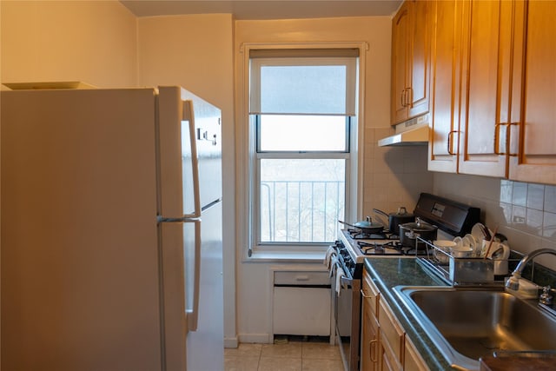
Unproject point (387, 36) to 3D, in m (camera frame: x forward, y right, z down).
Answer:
(2.55, 0.81, -1.11)

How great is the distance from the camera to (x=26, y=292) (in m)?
1.35

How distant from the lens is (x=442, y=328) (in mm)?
1354

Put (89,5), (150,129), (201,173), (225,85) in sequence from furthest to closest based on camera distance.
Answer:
(225,85), (89,5), (201,173), (150,129)

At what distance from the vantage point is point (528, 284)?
4.24 ft

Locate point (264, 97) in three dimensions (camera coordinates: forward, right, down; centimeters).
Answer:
(269, -11, -69)

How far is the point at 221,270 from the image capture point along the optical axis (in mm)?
1892

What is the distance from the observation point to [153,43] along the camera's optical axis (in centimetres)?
260

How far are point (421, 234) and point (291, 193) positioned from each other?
117cm

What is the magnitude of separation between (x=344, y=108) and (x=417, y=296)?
1.67m

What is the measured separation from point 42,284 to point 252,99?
1858 millimetres

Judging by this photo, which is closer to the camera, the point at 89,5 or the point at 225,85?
the point at 89,5

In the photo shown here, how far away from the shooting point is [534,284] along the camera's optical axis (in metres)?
1.30

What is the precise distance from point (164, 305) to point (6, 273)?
25.2 inches

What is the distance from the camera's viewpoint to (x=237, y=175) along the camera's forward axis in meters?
2.64

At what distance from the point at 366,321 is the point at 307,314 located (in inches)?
39.8

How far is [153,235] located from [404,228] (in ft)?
4.80

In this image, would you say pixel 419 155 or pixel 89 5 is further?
pixel 419 155

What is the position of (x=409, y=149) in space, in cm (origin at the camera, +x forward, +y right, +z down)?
(261, 100, -28)

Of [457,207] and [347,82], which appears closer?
[457,207]

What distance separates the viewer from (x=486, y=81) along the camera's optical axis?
127 cm

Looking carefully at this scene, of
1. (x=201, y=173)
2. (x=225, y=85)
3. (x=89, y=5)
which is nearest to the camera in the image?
(x=201, y=173)

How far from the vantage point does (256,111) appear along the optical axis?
2682mm
